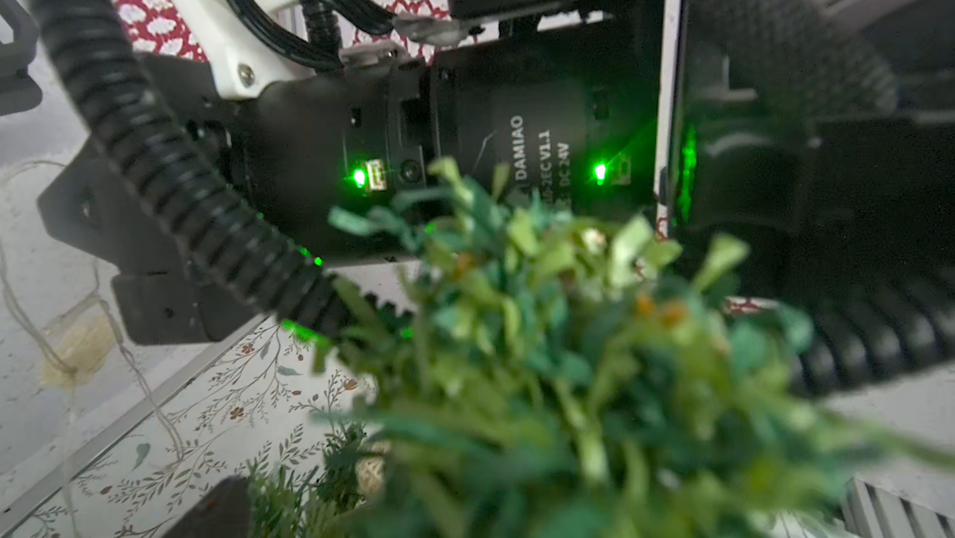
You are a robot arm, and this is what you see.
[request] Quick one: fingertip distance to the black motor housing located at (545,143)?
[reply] I estimate 7.6 centimeters.
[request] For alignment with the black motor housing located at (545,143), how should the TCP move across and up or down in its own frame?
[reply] Go 2.2 centimeters to the right and 6.8 centimeters up.
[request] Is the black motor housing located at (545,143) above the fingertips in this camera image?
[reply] Yes.
